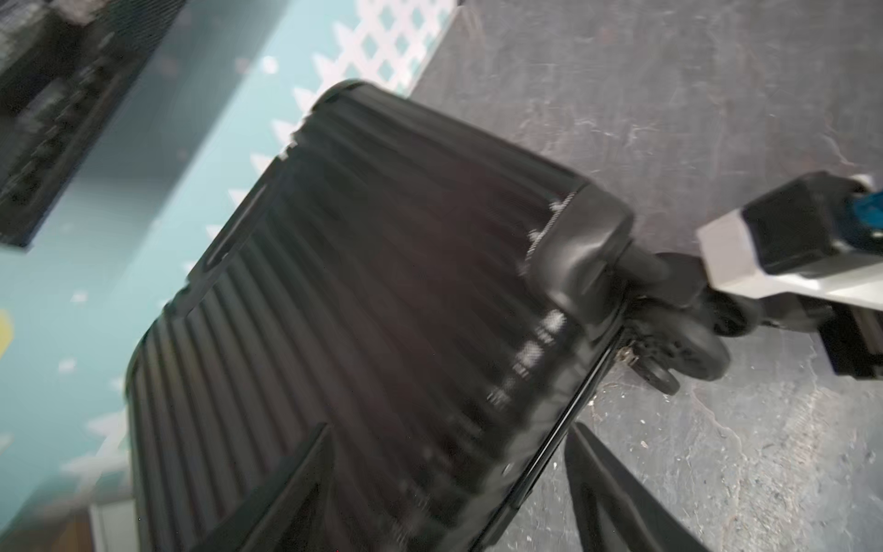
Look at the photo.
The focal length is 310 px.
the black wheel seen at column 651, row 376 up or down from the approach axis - down
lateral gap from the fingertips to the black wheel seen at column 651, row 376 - right: 20 cm
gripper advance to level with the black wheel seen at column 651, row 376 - 16 cm
